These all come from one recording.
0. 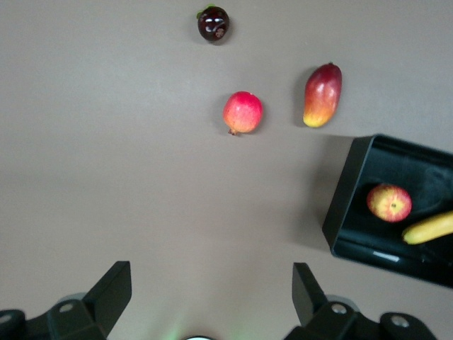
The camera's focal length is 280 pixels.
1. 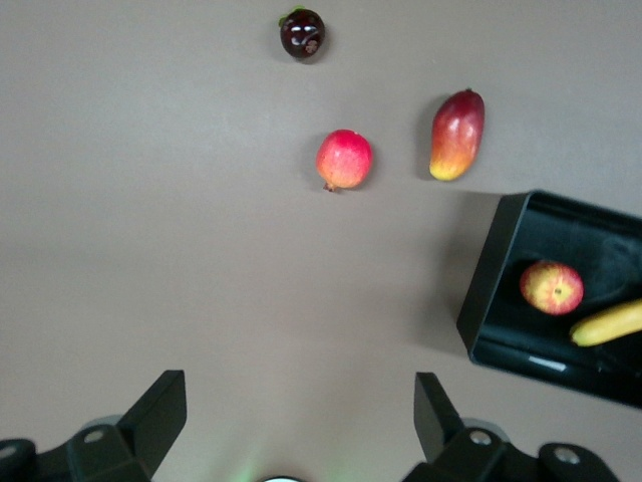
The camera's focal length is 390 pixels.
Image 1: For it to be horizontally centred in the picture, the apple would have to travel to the left.
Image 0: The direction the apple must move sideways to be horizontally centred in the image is left.
